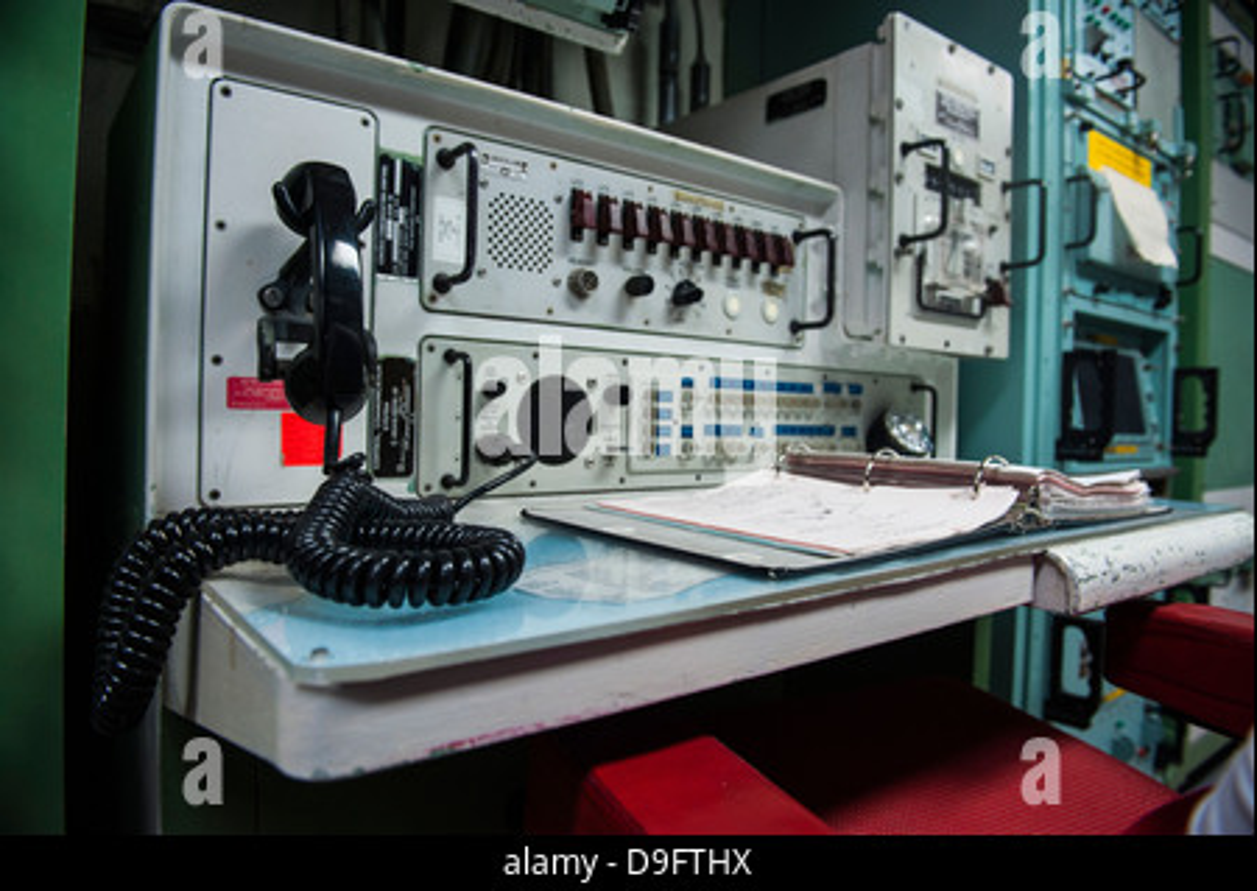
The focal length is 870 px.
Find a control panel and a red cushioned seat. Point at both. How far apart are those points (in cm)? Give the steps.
Control panel: pixel (629, 411), depth ≈ 74.9 cm
Red cushioned seat: pixel (937, 763), depth ≈ 59.4 cm
Offset across the image ≈ 32.5 cm
Depth offset = 74.9 − 59.4 = 15.5 cm
Total distance = √(offset across the image² + depth offset²) = √(32.5² + 15.5²) = 36.0 cm
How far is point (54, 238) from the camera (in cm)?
47.0
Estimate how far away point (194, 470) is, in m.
0.545
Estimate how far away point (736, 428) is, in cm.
81.6
